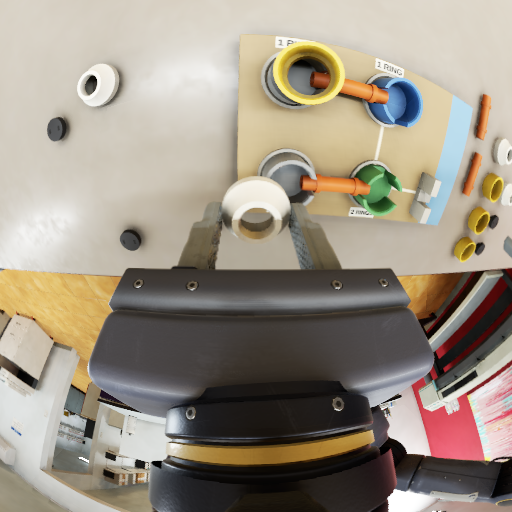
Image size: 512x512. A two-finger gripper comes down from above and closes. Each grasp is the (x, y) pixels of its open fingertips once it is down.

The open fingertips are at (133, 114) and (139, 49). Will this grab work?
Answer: No

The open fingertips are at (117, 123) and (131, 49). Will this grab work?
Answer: No

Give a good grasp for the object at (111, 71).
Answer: [[99, 114], [110, 55]]

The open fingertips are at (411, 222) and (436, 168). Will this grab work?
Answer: Yes

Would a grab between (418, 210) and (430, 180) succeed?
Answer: No

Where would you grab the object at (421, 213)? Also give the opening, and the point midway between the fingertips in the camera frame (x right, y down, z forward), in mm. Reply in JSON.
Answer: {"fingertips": [[412, 193], [435, 198]], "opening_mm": 48, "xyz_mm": [218, -78, 218]}

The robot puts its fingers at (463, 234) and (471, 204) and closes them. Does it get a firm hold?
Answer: No

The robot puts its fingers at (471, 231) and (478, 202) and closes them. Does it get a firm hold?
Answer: Yes

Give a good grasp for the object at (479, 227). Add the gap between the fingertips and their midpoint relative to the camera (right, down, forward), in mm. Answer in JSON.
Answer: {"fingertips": [[466, 232], [483, 202]], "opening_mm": 70, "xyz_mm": [416, -73, 262]}

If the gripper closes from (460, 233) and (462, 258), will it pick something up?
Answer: Yes

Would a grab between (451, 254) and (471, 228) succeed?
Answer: No

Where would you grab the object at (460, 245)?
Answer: [[451, 258], [471, 233]]

